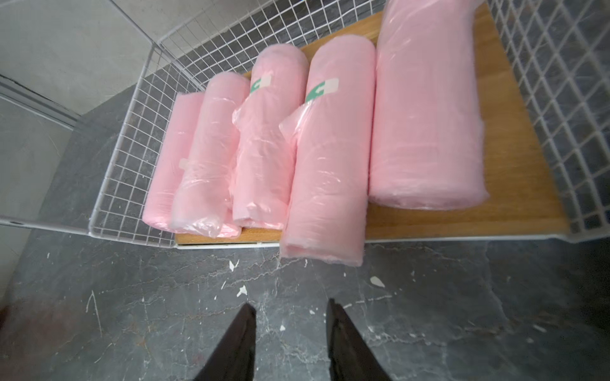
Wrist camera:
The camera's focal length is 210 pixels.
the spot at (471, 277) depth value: 12.0 cm
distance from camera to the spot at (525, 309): 10.8 cm
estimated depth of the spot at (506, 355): 10.6 cm
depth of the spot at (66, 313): 30.2 cm
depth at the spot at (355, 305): 14.2 cm
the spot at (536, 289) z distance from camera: 10.8 cm
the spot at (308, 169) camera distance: 12.1 cm
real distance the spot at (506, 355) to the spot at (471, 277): 3.4 cm
